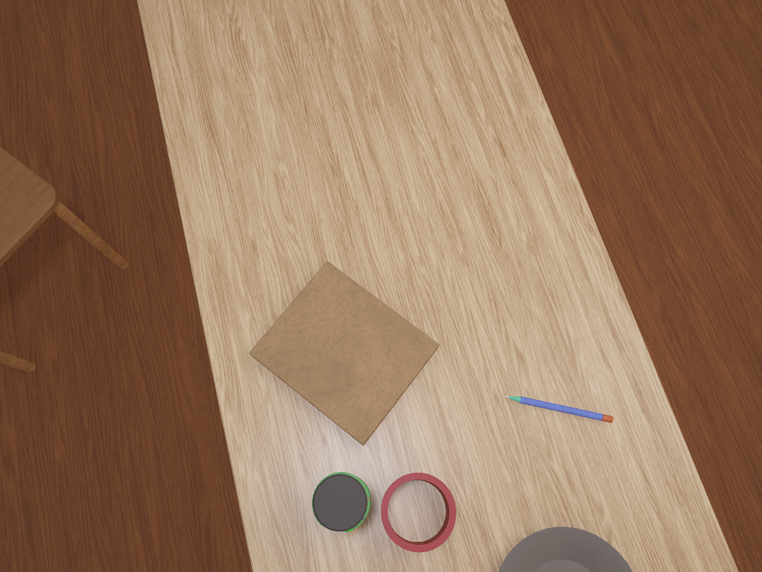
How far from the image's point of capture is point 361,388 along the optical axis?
866mm

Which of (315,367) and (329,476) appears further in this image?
(315,367)

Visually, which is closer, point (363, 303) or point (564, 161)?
point (363, 303)

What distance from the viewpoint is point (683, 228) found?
1952 mm

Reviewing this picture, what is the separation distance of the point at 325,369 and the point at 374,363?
67 millimetres

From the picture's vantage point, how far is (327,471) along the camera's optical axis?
0.855 m

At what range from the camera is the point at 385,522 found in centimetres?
79.1

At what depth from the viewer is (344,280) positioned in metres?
0.912

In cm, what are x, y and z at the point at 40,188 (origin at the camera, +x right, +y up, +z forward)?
(-78.1, 22.3, 148.8)

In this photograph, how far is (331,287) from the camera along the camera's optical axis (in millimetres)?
909

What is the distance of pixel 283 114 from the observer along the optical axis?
101.7 centimetres

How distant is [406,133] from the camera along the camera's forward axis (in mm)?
1007

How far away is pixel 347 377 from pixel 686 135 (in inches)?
65.40

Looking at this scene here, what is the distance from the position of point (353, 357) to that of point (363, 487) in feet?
0.662

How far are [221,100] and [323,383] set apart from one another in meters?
0.485

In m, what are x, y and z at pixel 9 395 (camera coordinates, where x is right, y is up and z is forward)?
(-1.036, -0.304, 1.805)

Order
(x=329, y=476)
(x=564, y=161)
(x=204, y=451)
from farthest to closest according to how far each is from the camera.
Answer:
1. (x=204, y=451)
2. (x=564, y=161)
3. (x=329, y=476)

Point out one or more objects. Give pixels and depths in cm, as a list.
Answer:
- pen (562,408): 87.0 cm
